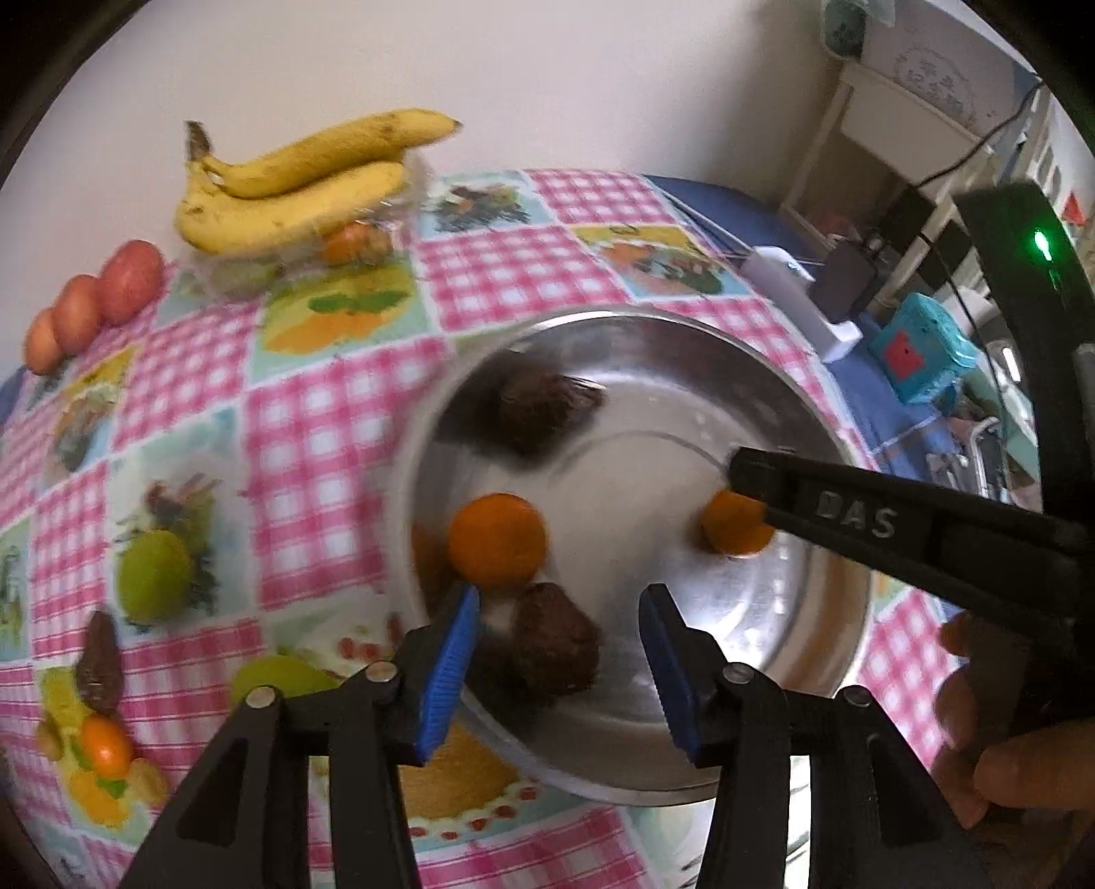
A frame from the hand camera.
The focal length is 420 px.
**Question:** If this photo were rotated 180 degrees, would the orange seen at (731, 520) end up to the left or right of the wrinkled brown avocado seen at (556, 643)?
A) left
B) right
**Answer:** A)

**Question:** If this picture were rotated 90 degrees counterclockwise, which of the orange seen at (731, 520) or the green lime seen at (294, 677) would be further left?
A) the orange
B) the green lime
**Answer:** A)

**Question:** If you faced the camera, which of your ears, right or left, would be farther from the green lime?
A) right
B) left
**Answer:** B)

**Question:** From the camera's viewpoint, would 'go left of the green lime' be a good hint for finding the wrinkled brown avocado?
A) yes
B) no
**Answer:** B)

**Question:** If the orange seen at (731, 520) were pushed to the left in the image, would it end up nearer the photo's centre?
A) yes
B) no
**Answer:** A)

